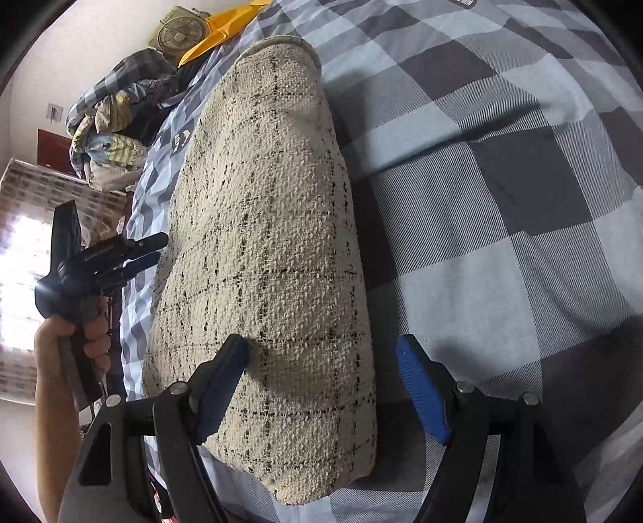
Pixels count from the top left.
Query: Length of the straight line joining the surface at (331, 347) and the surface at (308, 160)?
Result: About 9.2 cm
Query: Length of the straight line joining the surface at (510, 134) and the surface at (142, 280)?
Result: About 54.3 cm
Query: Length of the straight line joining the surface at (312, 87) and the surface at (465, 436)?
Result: About 20.7 cm
